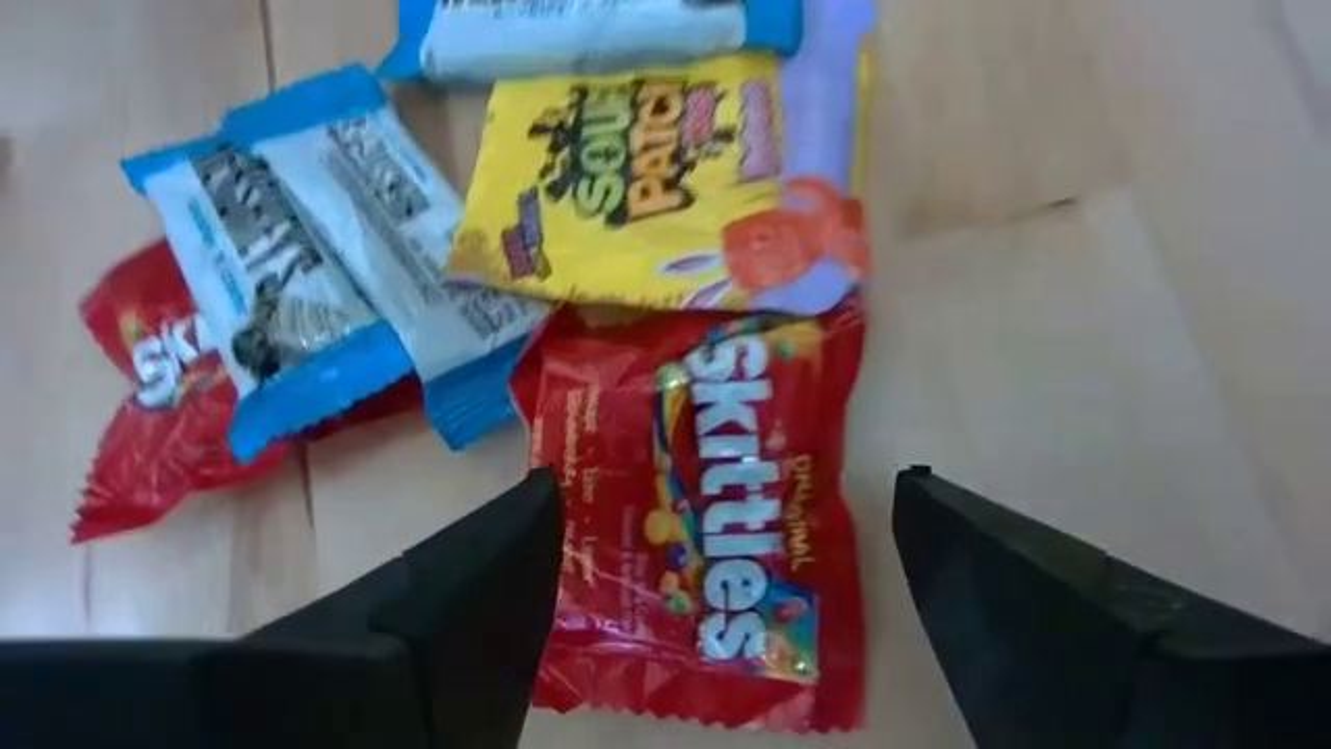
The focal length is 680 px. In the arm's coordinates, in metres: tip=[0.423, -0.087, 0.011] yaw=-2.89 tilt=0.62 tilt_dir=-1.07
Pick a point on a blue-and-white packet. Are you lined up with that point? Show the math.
Blue-and-white packet: pixel (312, 248)
Where the gripper would land if lowered vertically: (736, 501)
Gap right in the picture ~ -0.082 m
Gap up in the picture ~ 0.050 m
Picture right, in the arm's axes = (cos(yaw), sin(yaw)) = (cos(-2.89), sin(-2.89)) = (-0.969, -0.249)
Picture up, in the arm's axes = (-sin(yaw), cos(yaw)) = (0.249, -0.969)
Move = gap right * picture right + gap up * picture up = -0.082 * (-0.969, -0.249) + 0.050 * (0.249, -0.969) = (0.092, -0.028) m
Target = tip + move = (0.423, -0.087) + (0.092, -0.028) = (0.515, -0.115) m
Distance to move = sqrt(0.092**2 + (-0.028)**2) = 0.096 m
Lined up (within 0.02 m)? 0.096 >= 0.02, so no
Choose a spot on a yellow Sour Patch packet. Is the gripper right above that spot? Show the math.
Yellow Sour Patch packet: pixel (622, 177)
Where the gripper would land if lowered vertically: (736, 501)
Gap right in the picture ~ -0.021 m
Gap up in the picture ~ 0.063 m
Picture right, in the arm's axes = (cos(yaw), sin(yaw)) = (cos(-2.89), sin(-2.89)) = (-0.969, -0.249)
Picture up, in the arm's axes = (-sin(yaw), cos(yaw)) = (0.249, -0.969)
Move = gap right * picture right + gap up * picture up = -0.021 * (-0.969, -0.249) + 0.063 * (0.249, -0.969) = (0.036, -0.056) m
Target = tip + move = (0.423, -0.087) + (0.036, -0.056) = (0.459, -0.143) m
Distance to move = sqrt(0.036**2 + (-0.056)**2) = 0.067 m
Lined up (within 0.02 m)? 0.067 >= 0.02, so no
